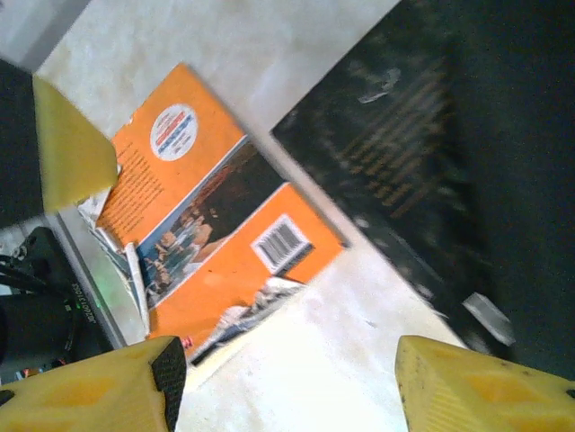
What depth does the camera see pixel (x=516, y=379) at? 68mm
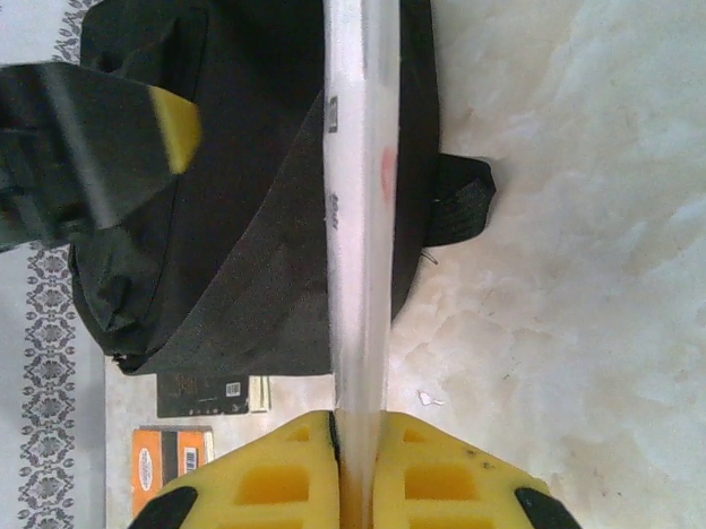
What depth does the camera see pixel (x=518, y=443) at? 204mm
